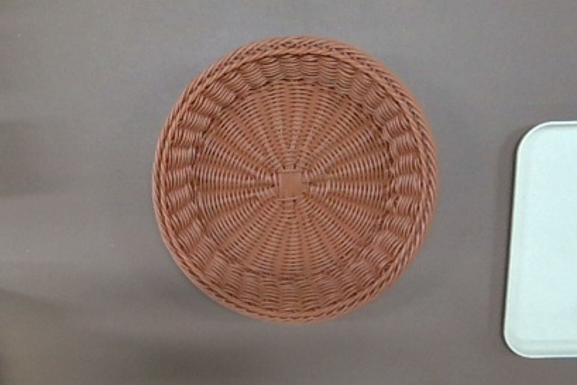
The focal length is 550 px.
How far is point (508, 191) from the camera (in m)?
0.605
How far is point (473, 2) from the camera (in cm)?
56.6
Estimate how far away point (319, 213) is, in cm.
61.1
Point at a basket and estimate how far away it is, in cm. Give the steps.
Pixel: (295, 171)
Edge pixels: (295, 37), (295, 322)
Size in the image = 322 - 37 = 285 px
Actual size ≈ 29.0 cm
Distance from the camera = focal length * actual size / size in the image = 550 * 29.0 / 285 = 56.0 cm
